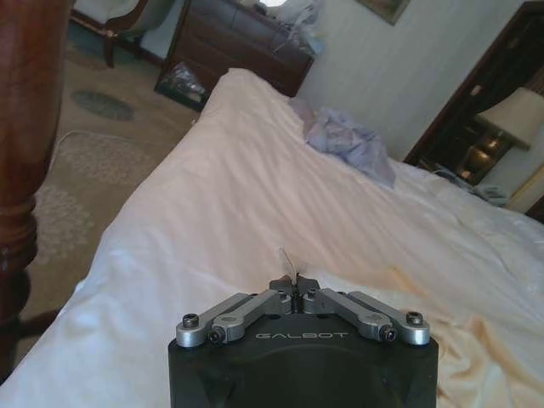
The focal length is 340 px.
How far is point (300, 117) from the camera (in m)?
1.388
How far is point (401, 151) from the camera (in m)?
3.831
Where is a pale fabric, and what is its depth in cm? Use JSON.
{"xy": [242, 191], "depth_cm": 59.5}
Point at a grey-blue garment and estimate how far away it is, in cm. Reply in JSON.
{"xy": [335, 133], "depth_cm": 115.9}
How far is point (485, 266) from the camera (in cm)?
95.4
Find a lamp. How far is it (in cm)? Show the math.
Position in the image: (518, 116)
Endpoints: (501, 134), (529, 90)
Span in the image = √((529 - 501)² + (134 - 90)²) = 52 px
Physical span ≈ 33.4 cm
Distance from the camera = focal length · physical span / span in the image = 340 · 33.4 / 52 = 218.4 cm
